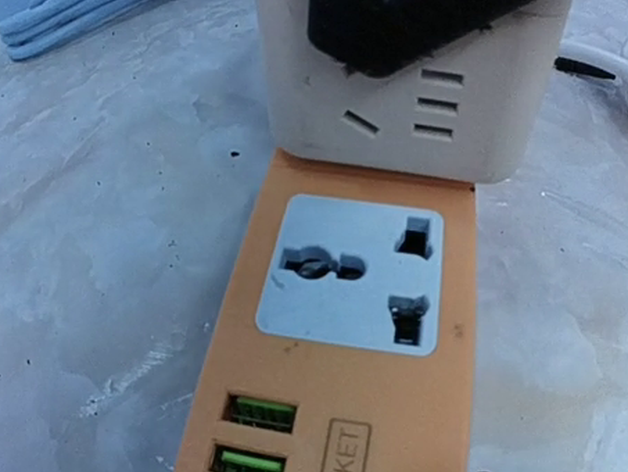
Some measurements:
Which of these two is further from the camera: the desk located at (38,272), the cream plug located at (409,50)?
the desk
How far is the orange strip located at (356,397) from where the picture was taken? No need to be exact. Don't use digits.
three inches
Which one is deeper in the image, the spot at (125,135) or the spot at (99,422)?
the spot at (125,135)
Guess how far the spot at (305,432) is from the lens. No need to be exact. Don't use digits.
three inches
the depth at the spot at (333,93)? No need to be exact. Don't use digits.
four inches
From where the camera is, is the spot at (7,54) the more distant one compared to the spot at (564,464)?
yep
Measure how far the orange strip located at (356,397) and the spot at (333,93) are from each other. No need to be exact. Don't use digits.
two inches
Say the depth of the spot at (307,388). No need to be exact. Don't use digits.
three inches
